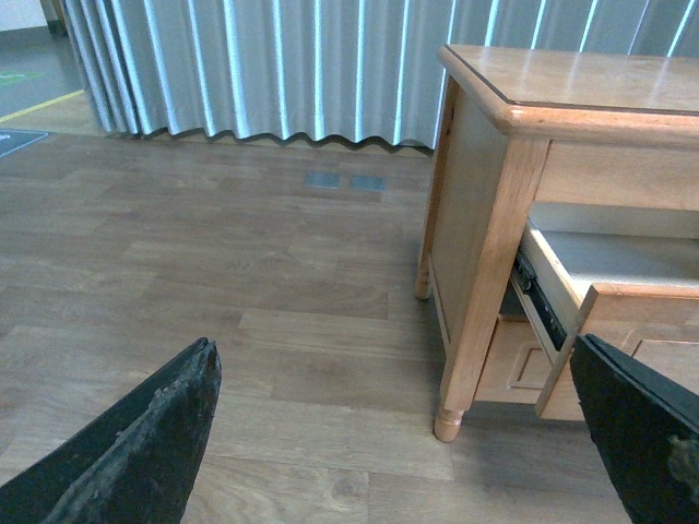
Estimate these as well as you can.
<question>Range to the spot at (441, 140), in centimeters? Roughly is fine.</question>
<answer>Approximately 77 centimeters.</answer>
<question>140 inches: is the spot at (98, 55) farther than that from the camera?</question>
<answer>nope</answer>
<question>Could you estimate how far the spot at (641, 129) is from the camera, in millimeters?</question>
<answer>About 371 millimeters.</answer>
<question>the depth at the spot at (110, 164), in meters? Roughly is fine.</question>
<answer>Depth: 1.63 meters.</answer>
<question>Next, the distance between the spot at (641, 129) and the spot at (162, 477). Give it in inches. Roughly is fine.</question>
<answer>~17 inches</answer>
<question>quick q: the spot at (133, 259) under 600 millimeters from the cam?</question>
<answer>nope</answer>
